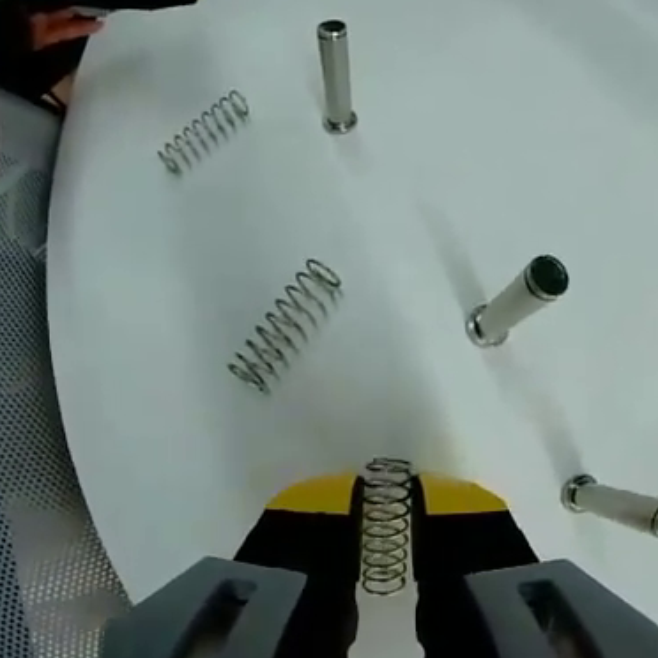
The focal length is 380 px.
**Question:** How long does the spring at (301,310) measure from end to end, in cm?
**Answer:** Best guess, 5.4 centimetres.

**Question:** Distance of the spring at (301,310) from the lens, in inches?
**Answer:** About 5.6 inches.

